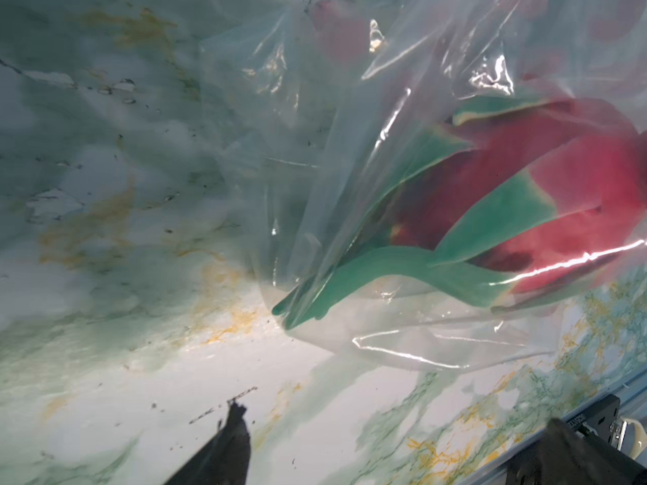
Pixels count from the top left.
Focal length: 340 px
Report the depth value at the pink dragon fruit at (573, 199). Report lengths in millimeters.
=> 107mm
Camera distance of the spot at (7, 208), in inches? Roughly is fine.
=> 5in
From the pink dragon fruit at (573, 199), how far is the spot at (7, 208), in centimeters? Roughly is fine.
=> 18cm
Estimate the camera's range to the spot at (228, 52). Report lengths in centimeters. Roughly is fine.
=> 13cm
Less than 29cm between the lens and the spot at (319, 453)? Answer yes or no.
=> yes
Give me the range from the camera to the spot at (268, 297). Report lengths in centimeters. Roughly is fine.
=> 16cm
